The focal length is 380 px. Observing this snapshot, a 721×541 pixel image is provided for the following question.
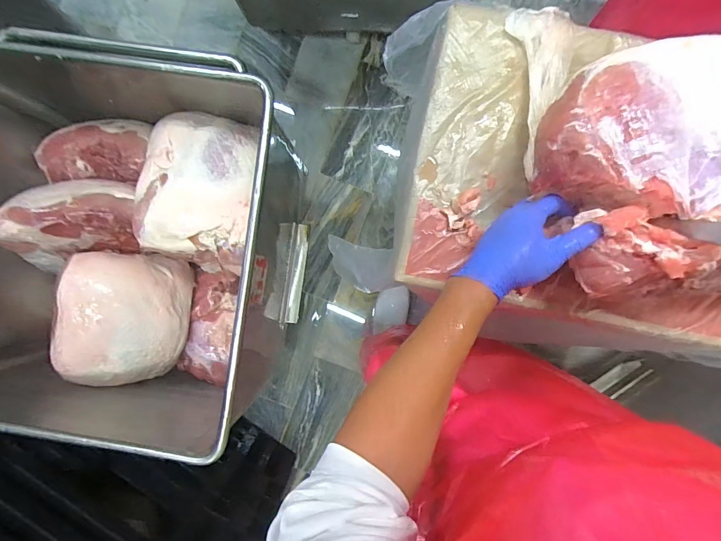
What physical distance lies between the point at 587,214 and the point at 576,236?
29 mm

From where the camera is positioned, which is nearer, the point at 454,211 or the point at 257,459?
the point at 454,211

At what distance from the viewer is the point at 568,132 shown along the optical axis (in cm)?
38.0

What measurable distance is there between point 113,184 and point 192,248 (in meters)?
0.204

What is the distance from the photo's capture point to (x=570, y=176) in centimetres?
39.5

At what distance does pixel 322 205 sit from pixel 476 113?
0.770 metres

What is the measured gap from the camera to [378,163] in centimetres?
123.1

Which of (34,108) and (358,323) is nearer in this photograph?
(34,108)

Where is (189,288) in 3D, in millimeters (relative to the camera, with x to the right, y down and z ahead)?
(-409, 43, 902)

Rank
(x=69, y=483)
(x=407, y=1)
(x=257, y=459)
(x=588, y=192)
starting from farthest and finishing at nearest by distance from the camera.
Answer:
(x=257, y=459)
(x=407, y=1)
(x=69, y=483)
(x=588, y=192)

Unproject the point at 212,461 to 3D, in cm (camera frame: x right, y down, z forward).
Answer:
(-25.1, 32.2, 63.6)

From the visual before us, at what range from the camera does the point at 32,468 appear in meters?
0.661

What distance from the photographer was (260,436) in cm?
125.3

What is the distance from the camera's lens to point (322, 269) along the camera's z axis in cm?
126.7

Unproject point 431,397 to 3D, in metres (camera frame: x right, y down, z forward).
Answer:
(0.065, 0.116, 0.344)

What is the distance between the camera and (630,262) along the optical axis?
0.392m

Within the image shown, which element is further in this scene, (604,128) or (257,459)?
(257,459)

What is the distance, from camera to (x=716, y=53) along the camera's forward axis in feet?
1.192

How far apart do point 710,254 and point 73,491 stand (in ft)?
3.434

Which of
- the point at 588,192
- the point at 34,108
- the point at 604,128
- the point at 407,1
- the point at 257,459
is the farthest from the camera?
the point at 257,459

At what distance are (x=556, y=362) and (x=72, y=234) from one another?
4.528ft

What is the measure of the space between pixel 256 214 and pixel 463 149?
13.22 inches

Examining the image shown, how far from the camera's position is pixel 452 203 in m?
0.510
